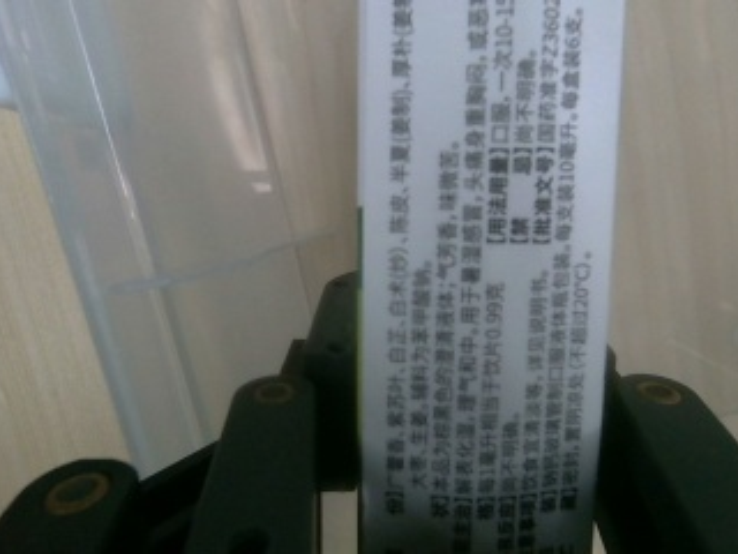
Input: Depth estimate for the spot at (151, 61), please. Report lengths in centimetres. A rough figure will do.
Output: approximately 17 cm
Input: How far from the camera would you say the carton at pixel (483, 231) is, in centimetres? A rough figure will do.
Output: approximately 6 cm
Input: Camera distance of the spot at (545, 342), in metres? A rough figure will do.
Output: approximately 0.06 m
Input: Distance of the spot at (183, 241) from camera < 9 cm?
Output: nope
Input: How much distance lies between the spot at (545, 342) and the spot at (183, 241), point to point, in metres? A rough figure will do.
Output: approximately 0.15 m
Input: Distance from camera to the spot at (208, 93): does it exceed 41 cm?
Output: nope
